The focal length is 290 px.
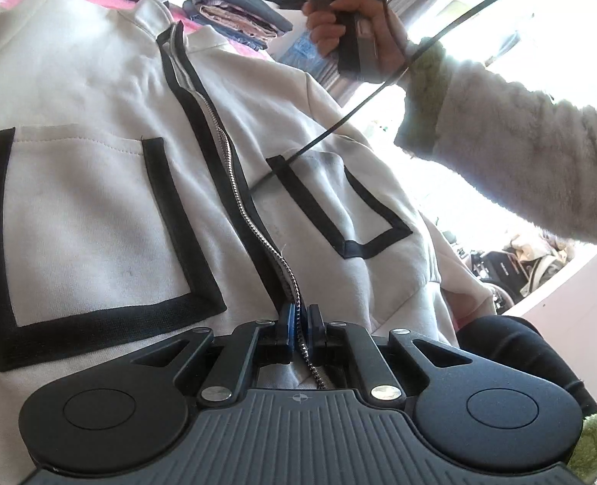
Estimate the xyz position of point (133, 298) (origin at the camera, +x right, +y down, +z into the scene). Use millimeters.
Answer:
(-70, 24, 106)

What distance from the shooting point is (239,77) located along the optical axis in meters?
0.326

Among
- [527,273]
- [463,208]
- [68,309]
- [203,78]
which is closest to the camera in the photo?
[68,309]

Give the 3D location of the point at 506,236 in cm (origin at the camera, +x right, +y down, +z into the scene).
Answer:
(125.5, -3.4, 141.1)

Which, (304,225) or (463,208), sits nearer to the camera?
(304,225)

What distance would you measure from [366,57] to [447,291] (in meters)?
0.330

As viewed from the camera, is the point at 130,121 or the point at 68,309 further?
the point at 130,121

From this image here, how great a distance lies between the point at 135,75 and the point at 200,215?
153 millimetres

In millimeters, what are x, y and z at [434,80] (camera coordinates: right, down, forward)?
(125, -150, 214)

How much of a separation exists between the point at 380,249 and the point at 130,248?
0.656 ft

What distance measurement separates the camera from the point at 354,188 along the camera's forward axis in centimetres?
30.1

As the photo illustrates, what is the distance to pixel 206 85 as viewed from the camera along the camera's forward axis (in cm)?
26.5

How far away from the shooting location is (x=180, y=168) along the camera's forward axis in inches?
6.59

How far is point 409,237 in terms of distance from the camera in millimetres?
266

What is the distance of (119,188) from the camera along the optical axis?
126 mm

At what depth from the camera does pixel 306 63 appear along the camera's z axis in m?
1.419

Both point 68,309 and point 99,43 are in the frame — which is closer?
point 68,309

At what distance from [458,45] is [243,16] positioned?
1786 millimetres

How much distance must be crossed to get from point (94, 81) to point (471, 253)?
1925 millimetres

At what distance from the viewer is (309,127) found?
0.318m

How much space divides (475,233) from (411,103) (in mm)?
2864

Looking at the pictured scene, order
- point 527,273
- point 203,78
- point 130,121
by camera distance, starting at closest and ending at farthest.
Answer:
1. point 130,121
2. point 203,78
3. point 527,273

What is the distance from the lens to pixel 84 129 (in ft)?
0.400
